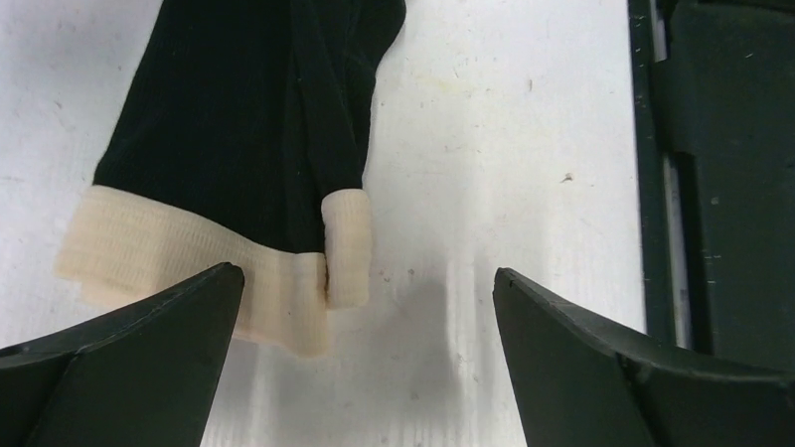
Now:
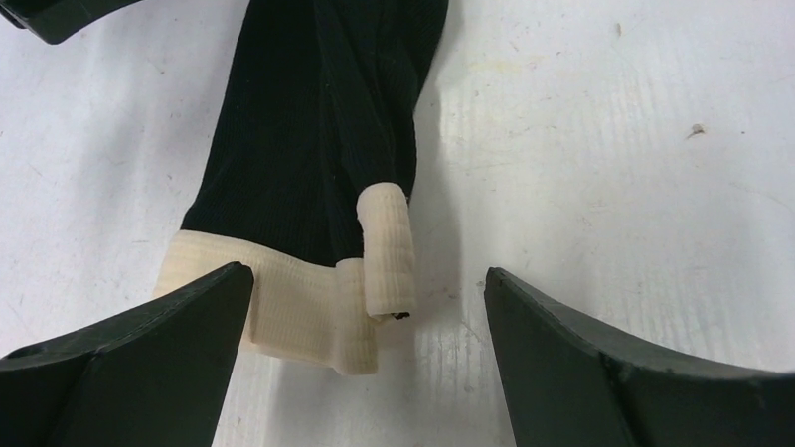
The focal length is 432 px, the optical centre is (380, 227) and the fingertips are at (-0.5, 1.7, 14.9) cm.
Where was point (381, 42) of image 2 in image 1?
[349, 42]
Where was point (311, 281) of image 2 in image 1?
[264, 264]
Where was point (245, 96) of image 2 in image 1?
[185, 44]
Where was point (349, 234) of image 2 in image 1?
[309, 229]
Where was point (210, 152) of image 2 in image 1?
[128, 93]
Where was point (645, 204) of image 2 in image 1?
[532, 224]
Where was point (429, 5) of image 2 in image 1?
[387, 14]
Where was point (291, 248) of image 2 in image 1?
[242, 228]
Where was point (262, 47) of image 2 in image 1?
out of view
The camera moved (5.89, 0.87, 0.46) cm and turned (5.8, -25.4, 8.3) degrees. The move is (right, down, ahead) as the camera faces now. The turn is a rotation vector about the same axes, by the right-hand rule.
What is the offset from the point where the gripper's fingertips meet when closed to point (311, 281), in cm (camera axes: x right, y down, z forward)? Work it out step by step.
Match in image 1: (264, 264)
Lens distortion: small
Without the rotation = (264, 264) rotated by (-5.8, 25.4, -8.3) degrees = (468, 311)
Shift in x = 468 − 311 = 157 px
Pixels from centre = 468 − 380 = 88 px
Depth = (focal length × move right − pixels from centre × move ahead) ÷ shift = (432 × 5.89 − 88 × 0.46) ÷ 157 = (2544.48 − 40.48) ÷ 157 = 2504 ÷ 157 = 15.9 cm
Right of the camera = (x − centre x) × depth ÷ focal length = (311 − 380) × 15.9 ÷ 432 = -2.5 cm
Down from the camera = (y − centre y) × depth ÷ focal length = (281 − 227) × 15.9 ÷ 432 = 2.0 cm
Offset = (right, down, depth) − fingertips = (-2.5, 2.0, 15.9) − (-0.5, 1.7, 14.9) = (-2.0, 0.3, 1.0) cm
If I closed now, would that point be between the fingertips? maybe
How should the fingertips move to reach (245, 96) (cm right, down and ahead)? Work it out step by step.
Match in image 1: (185, 44)
Lens distortion: small
Without the rotation = (185, 44) rotated by (-5.8, 25.4, -8.3) degrees = (373, 122)
Shift in x = 373 − 245 = 128 px
Pixels from centre = 373 − 380 = -7 px
Depth = (focal length × move right − pixels from centre × move ahead) ÷ shift = (432 × 5.89 − (-7) × 0.46) ÷ 128 = (2544.48 − (-3.22)) ÷ 128 = 2547.7 ÷ 128 = 19.9 cm
Right of the camera = (x − centre x) × depth ÷ focal length = (245 − 380) × 19.9 ÷ 432 = -6.2 cm
Down from the camera = (y − centre y) × depth ÷ focal length = (96 − 227) × 19.9 ÷ 432 = -6.0 cm
Offset = (right, down, depth) − fingertips = (-6.2, -6.0, 19.9) − (-0.5, 1.7, 14.9) = (-5.7, -7.7, 5.0) cm
If I closed now, would that point be between the fingertips? no
